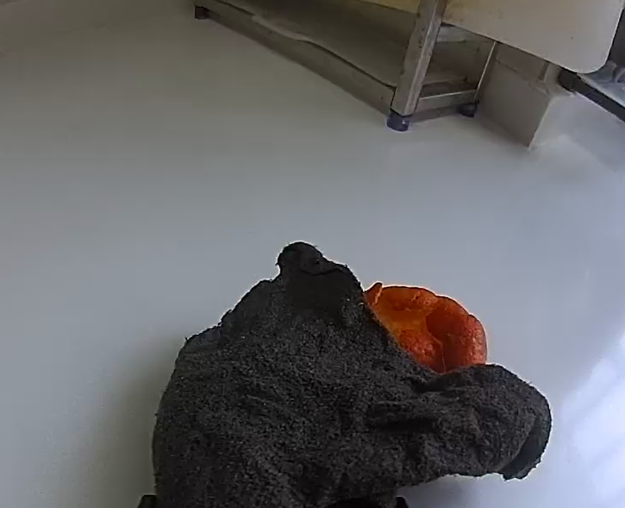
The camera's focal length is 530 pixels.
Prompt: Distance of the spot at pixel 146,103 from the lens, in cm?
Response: 27.0 centimetres

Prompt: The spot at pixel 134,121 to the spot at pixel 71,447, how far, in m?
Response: 0.178 metres

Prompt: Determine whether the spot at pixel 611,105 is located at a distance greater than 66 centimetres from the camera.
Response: no

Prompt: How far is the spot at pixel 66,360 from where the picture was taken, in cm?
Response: 14.5 centimetres

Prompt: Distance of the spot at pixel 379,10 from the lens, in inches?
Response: 12.6 inches

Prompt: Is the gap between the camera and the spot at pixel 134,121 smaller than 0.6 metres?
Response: yes

